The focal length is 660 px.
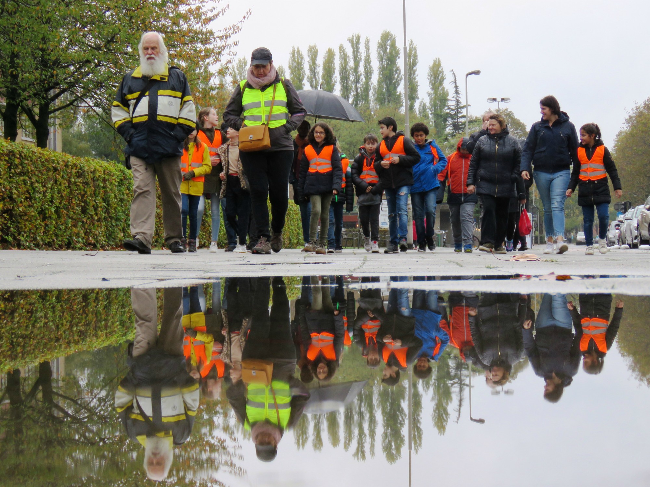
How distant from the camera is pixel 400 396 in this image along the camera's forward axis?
123 centimetres

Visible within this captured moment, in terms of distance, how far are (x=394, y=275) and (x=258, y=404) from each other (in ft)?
10.8

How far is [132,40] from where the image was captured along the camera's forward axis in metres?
16.0

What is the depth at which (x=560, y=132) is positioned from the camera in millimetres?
8969

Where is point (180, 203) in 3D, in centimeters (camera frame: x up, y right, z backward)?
(45, -162, -747)

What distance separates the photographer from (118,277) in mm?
4359

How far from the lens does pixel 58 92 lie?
679 inches

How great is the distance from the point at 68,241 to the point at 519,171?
675 cm

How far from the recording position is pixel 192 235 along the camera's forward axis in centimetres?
939

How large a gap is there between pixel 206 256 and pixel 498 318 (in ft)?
18.3

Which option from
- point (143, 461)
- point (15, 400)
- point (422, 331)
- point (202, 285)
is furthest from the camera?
point (202, 285)

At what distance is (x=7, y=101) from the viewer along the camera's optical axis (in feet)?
55.2

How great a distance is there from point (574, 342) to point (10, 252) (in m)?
7.10

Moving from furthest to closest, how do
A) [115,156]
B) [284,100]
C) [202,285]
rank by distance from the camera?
[115,156], [284,100], [202,285]

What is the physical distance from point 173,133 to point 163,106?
0.99ft

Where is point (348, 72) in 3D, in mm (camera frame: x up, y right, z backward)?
(17809, 2491, -69312)

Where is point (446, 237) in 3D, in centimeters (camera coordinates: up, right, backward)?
(47, 893, -4878)

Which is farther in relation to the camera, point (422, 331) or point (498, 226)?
point (498, 226)

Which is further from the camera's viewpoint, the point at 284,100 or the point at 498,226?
the point at 498,226

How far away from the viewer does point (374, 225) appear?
35.9 feet

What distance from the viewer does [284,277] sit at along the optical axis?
432cm

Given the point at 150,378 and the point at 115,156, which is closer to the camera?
the point at 150,378

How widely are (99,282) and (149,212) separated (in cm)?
324
